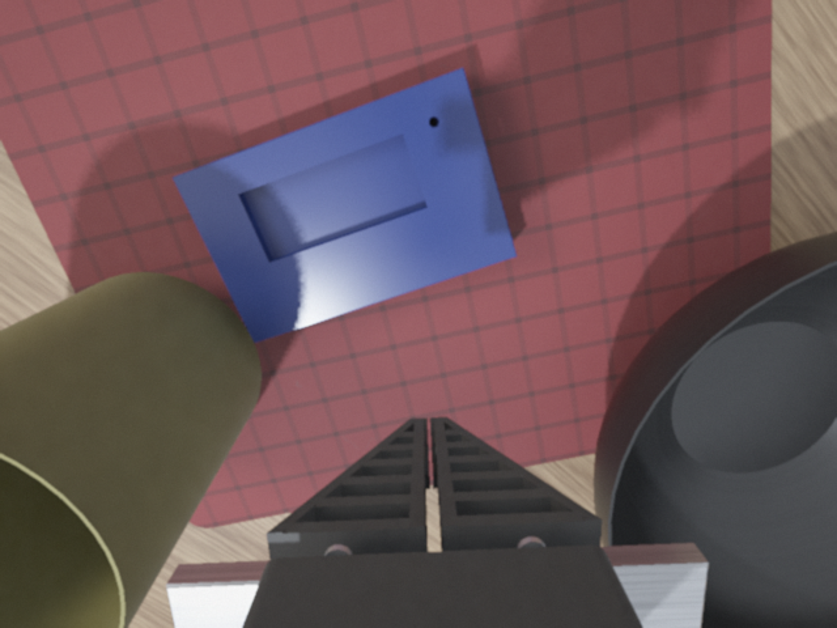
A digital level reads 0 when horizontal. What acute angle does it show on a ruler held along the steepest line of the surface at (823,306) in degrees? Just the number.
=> 27
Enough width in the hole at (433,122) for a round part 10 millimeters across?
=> no
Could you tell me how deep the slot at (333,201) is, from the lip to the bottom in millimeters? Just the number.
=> 7
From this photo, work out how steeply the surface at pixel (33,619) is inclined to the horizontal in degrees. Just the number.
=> 90
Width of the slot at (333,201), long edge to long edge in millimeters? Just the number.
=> 34
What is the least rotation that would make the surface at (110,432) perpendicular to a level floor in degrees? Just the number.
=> 0
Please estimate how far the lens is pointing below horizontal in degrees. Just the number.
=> 70
